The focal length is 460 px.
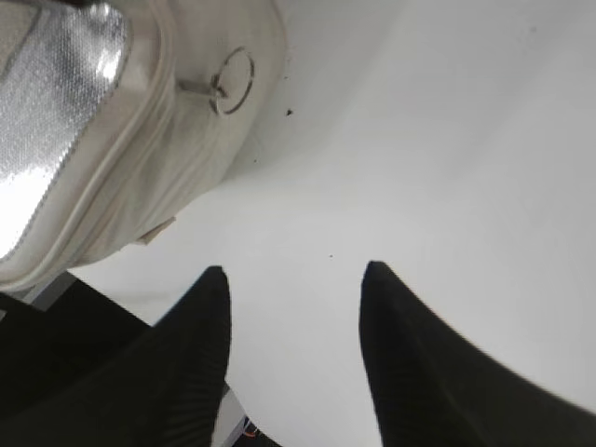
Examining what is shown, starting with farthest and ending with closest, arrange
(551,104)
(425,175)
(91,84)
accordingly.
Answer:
(425,175), (551,104), (91,84)

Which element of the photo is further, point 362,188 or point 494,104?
point 362,188

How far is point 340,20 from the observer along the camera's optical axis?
0.231m

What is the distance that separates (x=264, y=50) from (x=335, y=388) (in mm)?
212

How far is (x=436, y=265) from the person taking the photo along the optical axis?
25.2 centimetres

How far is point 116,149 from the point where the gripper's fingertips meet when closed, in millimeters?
71

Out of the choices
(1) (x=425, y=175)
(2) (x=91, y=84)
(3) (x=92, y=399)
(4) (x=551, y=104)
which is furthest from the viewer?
(1) (x=425, y=175)

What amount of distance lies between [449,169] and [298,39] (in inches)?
4.07

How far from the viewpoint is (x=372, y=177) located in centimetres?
24.9

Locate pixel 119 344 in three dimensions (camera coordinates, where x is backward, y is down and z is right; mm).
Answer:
(-570, 170, -224)

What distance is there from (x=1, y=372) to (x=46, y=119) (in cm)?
44.1

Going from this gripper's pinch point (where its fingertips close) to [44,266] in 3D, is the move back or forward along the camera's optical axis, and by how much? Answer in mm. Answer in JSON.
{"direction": "forward", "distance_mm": 34}

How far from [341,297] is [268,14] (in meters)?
0.163

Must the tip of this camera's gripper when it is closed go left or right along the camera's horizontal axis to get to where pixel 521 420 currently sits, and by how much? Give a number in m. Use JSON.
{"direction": "right", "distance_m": 0.029}

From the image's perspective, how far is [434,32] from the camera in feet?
0.721

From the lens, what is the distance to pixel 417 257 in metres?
0.254

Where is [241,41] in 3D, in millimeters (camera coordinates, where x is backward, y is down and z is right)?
(-199, -72, -25)

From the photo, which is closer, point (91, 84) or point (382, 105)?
point (91, 84)

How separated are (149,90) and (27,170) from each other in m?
0.049

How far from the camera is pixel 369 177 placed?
250 millimetres

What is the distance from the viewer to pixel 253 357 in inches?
12.29

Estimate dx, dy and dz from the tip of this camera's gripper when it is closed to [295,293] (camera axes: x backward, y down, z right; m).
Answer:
(-0.166, 0.029, -0.002)

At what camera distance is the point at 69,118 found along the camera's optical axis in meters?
0.141

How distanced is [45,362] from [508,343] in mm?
482

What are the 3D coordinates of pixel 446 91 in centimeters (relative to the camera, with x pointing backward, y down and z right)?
(-22.6, -5.6, 7.2)

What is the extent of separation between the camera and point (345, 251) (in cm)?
26.7

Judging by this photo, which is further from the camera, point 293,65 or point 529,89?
point 293,65
